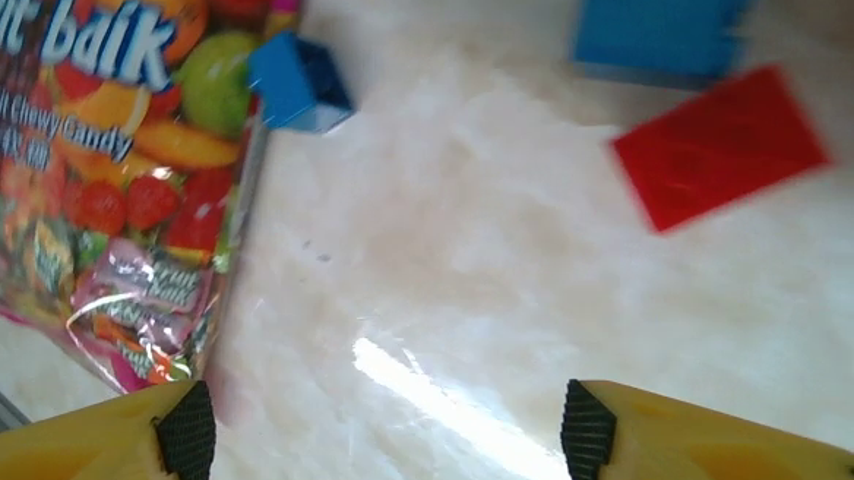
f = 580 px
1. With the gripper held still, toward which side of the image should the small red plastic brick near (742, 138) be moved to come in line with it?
left
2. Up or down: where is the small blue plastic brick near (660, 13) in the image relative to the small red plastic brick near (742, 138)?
up
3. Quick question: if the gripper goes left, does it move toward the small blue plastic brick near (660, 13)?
no
